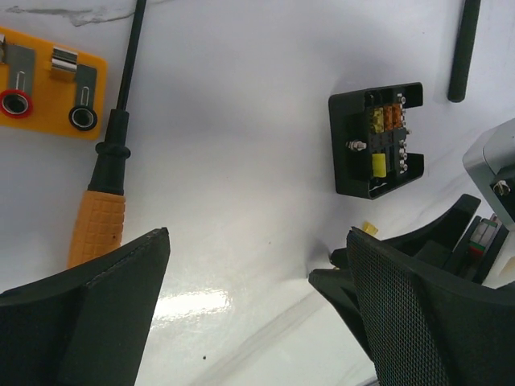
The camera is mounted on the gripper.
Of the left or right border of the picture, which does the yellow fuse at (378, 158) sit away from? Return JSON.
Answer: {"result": "left"}
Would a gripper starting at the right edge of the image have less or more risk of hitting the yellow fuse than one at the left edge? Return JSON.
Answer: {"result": "more"}
